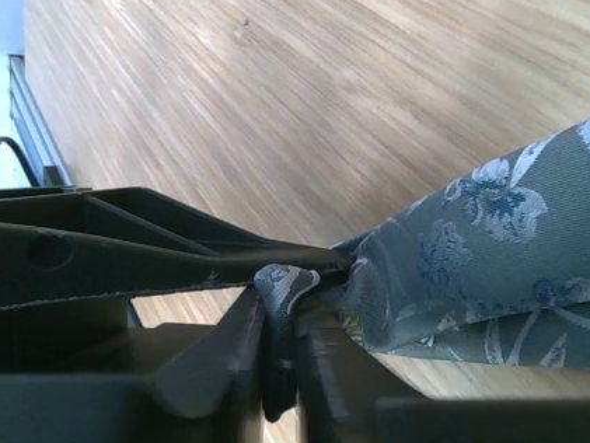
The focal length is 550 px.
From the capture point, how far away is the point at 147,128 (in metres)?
0.30

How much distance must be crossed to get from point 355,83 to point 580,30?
2.56 inches

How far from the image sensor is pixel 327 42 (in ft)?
0.54

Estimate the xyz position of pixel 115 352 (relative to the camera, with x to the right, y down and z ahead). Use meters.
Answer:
(-0.052, 0.038, 0.156)

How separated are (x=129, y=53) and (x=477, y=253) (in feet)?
0.82

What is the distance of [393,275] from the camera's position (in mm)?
140

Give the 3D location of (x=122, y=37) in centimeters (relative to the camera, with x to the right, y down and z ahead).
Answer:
(-9.8, -10.5, 31.3)

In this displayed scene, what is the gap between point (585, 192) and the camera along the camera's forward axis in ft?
0.31

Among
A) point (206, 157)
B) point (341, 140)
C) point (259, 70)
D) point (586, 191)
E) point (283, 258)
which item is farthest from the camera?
point (206, 157)

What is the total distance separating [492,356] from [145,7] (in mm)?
242

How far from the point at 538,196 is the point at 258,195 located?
122 mm

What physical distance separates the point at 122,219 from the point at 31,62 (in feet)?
1.51

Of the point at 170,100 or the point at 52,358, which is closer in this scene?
the point at 52,358

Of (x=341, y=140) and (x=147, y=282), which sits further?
(x=341, y=140)

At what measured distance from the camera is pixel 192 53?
0.24 metres

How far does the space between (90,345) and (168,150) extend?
0.438ft

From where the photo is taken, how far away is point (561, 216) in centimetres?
9.9

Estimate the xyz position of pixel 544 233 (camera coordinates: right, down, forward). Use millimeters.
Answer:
(46, 2, 102)

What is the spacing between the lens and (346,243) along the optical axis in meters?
0.16

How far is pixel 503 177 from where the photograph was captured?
108 mm

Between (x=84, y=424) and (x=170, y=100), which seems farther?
(x=170, y=100)

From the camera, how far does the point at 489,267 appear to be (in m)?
0.11

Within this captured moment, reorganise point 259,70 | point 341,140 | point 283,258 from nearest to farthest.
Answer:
point 283,258 < point 341,140 < point 259,70
